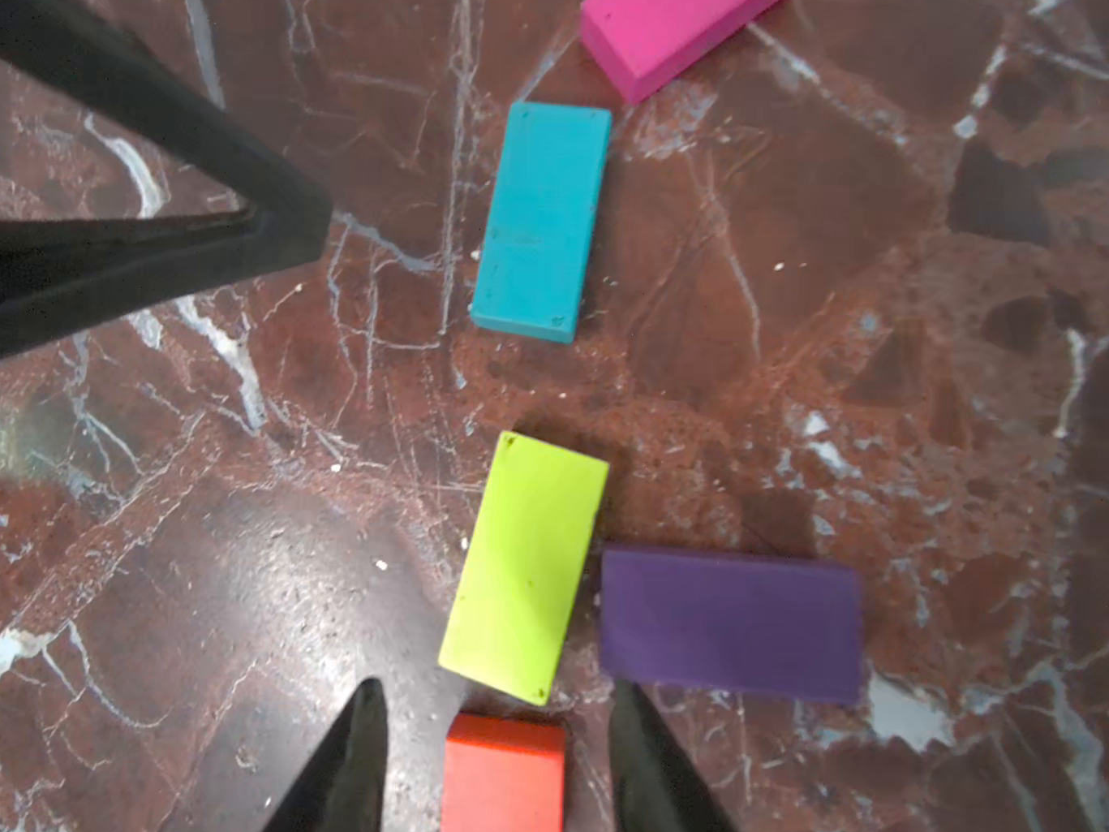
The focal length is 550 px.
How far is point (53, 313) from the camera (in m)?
0.095
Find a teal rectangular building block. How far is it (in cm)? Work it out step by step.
Pixel: (557, 137)
Edge pixels: (520, 333), (560, 105)
Span in the image = √((560 − 520)² + (333 − 105)²) = 231 px
Actual span ≈ 6.2 cm
Distance from the camera = focal length × actual span / span in the image = 550 × 6.2 / 231 = 14.8 cm
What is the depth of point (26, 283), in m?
0.096
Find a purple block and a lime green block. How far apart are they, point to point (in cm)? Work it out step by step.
Purple block: at (752, 624), depth ≈ 13.3 cm
Lime green block: at (514, 601), depth ≈ 14.1 cm
Offset in the image plane ≈ 5.7 cm
Depth offset = 14.1 − 13.3 = 0.8 cm
Straight-line distance = √(offset in the image plane² + depth offset²) = √(5.7² + 0.8²) = 5.8 cm
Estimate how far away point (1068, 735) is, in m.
0.133
